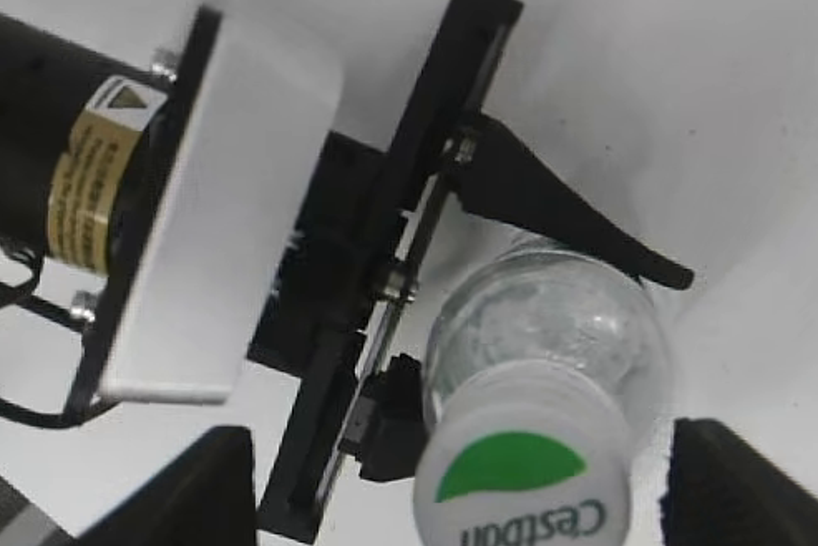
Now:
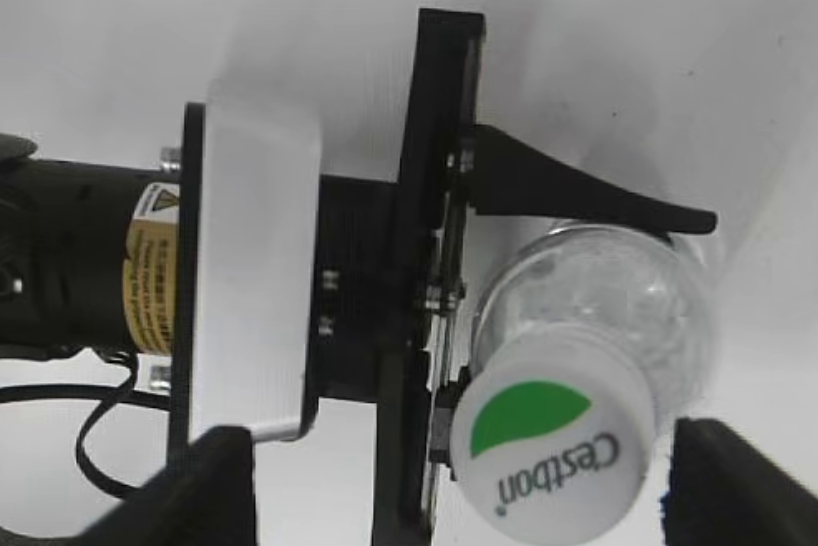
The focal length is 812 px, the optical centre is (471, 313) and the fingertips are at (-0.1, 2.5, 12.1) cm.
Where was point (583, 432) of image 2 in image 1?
[570, 495]
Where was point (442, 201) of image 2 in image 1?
[424, 183]
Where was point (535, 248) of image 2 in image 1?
[515, 264]
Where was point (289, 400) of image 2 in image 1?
[225, 365]
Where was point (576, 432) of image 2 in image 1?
[563, 494]
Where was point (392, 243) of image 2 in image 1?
[366, 216]
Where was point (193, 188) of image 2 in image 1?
[181, 106]
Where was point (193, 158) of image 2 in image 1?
[192, 71]
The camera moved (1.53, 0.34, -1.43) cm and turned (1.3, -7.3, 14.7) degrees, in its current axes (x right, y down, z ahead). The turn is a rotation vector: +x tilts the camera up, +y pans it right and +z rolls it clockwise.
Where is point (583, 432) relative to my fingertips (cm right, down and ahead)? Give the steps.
Same point in image 1: (570, 495)
Lens distortion: small
Corrected for the turn = (570, 495) rotated by (-1.3, 7.3, -14.7) degrees = (724, 474)
Disparity in x = 724 − 583 = 141 px
Pixels from centre = 724 − 471 = 253 px
Depth = (focal length × move right − pixels from centre × move ahead) ÷ disparity = (812 × 1.53 − 253 × (-1.43)) ÷ 141 = (1242.36 − (-361.79)) ÷ 141 = 1604.15 ÷ 141 = 11.4 cm
Right of the camera = (x − centre x) × depth ÷ focal length = (583 − 471) × 11.4 ÷ 812 = 1.6 cm
Down from the camera = (y − centre y) × depth ÷ focal length = (432 − 313) × 11.4 ÷ 812 = 1.7 cm
Offset = (right, down, depth) − fingertips = (1.6, 1.7, 11.4) − (-0.1, 2.5, 12.1) = (1.7, -0.8, -0.7) cm
Between the fingers? maybe
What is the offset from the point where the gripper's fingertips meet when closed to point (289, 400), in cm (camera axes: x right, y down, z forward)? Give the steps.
Same point in image 1: (225, 365)
Lens distortion: small
Corrected for the turn = (225, 365) rotated by (-1.3, 7.3, -14.7) degrees = (356, 428)
Disparity in x = 356 − 289 = 67 px
Pixels from centre = 356 − 471 = -115 px
Depth = (focal length × move right − pixels from centre × move ahead) ÷ disparity = (812 × 1.53 − (-115) × (-1.43)) ÷ 67 = (1242.36 − 164.45) ÷ 67 = 1077.91 ÷ 67 = 16.1 cm
Right of the camera = (x − centre x) × depth ÷ focal length = (289 − 471) × 16.1 ÷ 812 = -3.6 cm
Down from the camera = (y − centre y) × depth ÷ focal length = (400 − 313) × 16.1 ÷ 812 = 1.7 cm
Offset = (right, down, depth) − fingertips = (-3.6, 1.7, 16.1) − (-0.1, 2.5, 12.1) = (-3.5, -0.8, 4.0) cm
Between the fingers? no
